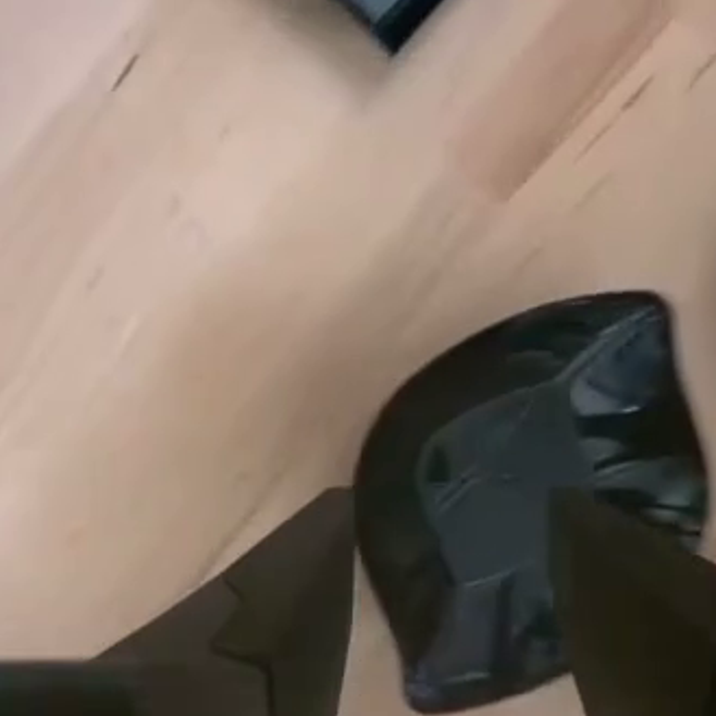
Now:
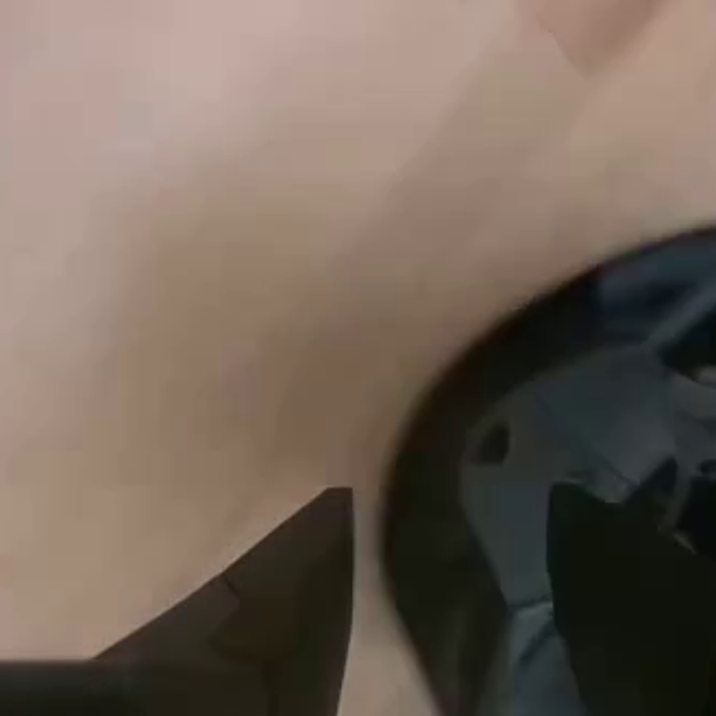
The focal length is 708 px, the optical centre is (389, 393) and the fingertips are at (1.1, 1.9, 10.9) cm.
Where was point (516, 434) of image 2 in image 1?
[454, 452]
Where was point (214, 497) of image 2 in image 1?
[235, 492]
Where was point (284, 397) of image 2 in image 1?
[286, 419]
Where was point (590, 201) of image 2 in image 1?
[504, 281]
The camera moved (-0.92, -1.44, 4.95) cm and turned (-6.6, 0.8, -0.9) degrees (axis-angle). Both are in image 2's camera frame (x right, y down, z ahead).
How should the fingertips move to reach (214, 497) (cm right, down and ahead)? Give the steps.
Same point in image 1: (235, 492)
Lens distortion: small
Without the rotation = (235, 492) rotated by (6.6, -0.8, 0.9) degrees = (225, 408)
Parallax in y = 408 - 497 = -89 px
Pixels from centre = 408 - 393 = 15 px
Depth = (focal length * move down - pixels from centre * move ahead) / parallax = (708 * (-1.44) - 15 * 4.95) / (-89) = (-1019.52 - 74.25) / (-89) = -1093.77 / (-89) = 12.3 cm
Right of the camera = (x - centre x) * depth / focal length = (214 - 389) * 12.3 / 708 = -3.0 cm
Down from the camera = (y - centre y) * depth / focal length = (497 - 393) * 12.3 / 708 = 1.8 cm
From the fingertips = (right, down, depth) - fingertips = (-3.0, 1.8, 12.3) - (1.1, 1.9, 10.9) = (-4.1, -0.1, 1.4) cm
Between the fingers? maybe
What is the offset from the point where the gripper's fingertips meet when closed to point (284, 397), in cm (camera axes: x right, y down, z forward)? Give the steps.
Same point in image 1: (286, 419)
Lens distortion: small
Without the rotation = (286, 419) rotated by (6.6, -0.8, 0.9) degrees = (276, 336)
Parallax in y = 336 - 397 = -61 px
Pixels from centre = 336 - 393 = -57 px
Depth = (focal length * move down - pixels from centre * move ahead) / parallax = (708 * (-1.44) - (-57) * 4.95) / (-61) = (-1019.52 - (-282.15)) / (-61) = -737.37 / (-61) = 12.1 cm
Right of the camera = (x - centre x) * depth / focal length = (284 - 389) * 12.1 / 708 = -1.8 cm
Down from the camera = (y - centre y) * depth / focal length = (397 - 393) * 12.1 / 708 = 0.1 cm
From the fingertips = (right, down, depth) - fingertips = (-1.8, 0.1, 12.1) - (1.1, 1.9, 10.9) = (-2.9, -1.8, 1.2) cm
Between the fingers? no
